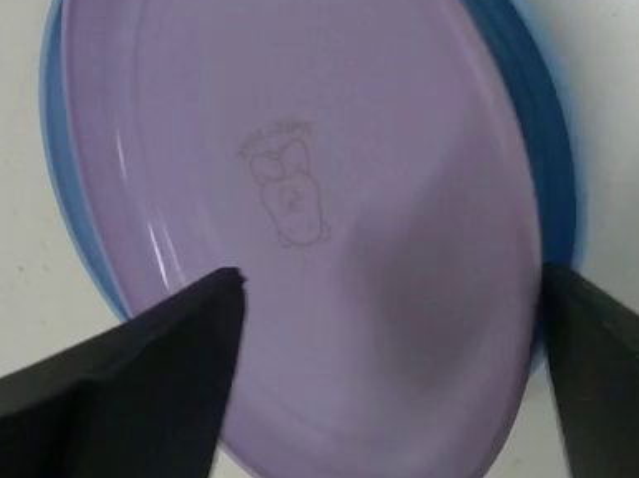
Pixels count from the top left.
what depth is the blue plate seen at 550,156 at
Answer in centimeters. Format: JSON Answer: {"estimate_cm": 17}
Find: distance between gripper tips and the purple plate seen at 295,174. Answer in centimeters. Format: JSON Answer: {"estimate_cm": 7}
Which way is the blue plate seen at 550,156 from the fingertips, left or right, and how far in centimeters? Format: JSON Use signs: + is left. Answer: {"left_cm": -4}
